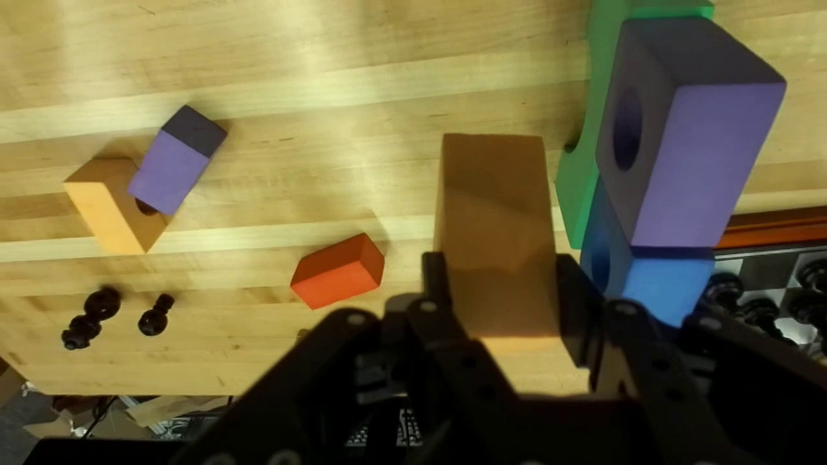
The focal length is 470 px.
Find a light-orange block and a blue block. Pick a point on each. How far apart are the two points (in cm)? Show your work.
Light-orange block: pixel (337, 273), depth ≈ 40.3 cm
Blue block: pixel (650, 275), depth ≈ 21.9 cm
Gap in the image plane ≈ 17.5 cm
Depth gap = 40.3 - 21.9 = 18.4 cm
Distance = sqrt(gap in the image plane^2 + depth gap^2) = sqrt(17.5^2 + 18.4^2) = 25.4 cm
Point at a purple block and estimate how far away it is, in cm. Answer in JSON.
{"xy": [696, 91], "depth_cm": 16.3}
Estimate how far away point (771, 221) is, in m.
0.362
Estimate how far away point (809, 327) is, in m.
0.406
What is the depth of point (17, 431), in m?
2.731
